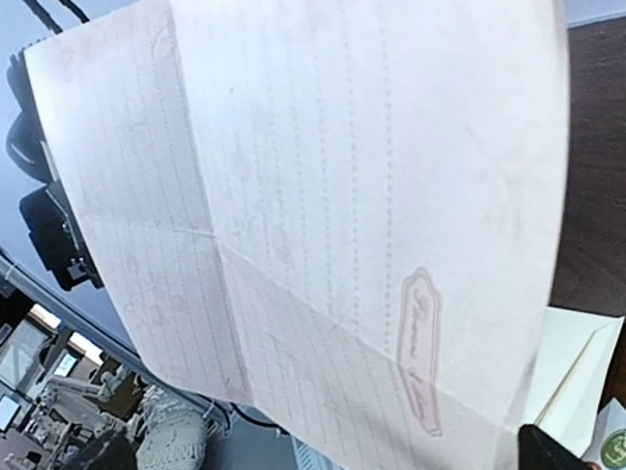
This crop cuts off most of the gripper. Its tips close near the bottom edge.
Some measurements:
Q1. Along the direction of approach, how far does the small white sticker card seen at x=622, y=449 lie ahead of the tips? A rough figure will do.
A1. To be level with the small white sticker card seen at x=622, y=449, the gripper must still advance 0.11 m.

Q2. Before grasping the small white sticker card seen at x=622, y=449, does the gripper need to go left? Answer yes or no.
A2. no

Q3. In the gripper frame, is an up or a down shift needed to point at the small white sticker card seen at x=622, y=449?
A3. For pointing at the small white sticker card seen at x=622, y=449, the required vertical shift in gripper coordinates is down.

